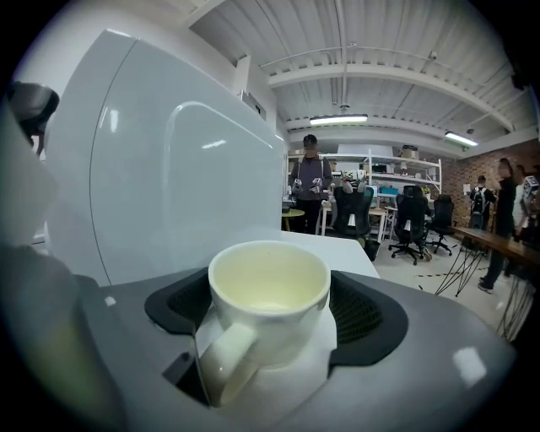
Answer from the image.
(1) distance from pixel (x=295, y=105) to pixel (x=304, y=112)?
(A) 31cm
(B) 22cm
Solution: A
(2) Need the farther of pixel (x=304, y=132) and pixel (x=358, y=116) from the camera.
(A) pixel (x=358, y=116)
(B) pixel (x=304, y=132)
Solution: B
(3) So how far away from us is pixel (x=295, y=105) in this picture?
(A) 45cm
(B) 218cm
(C) 76cm
(D) 129cm
Solution: B
(4) how far away is pixel (x=313, y=140) from the camera in this shot
(A) 244cm
(B) 134cm
Solution: B
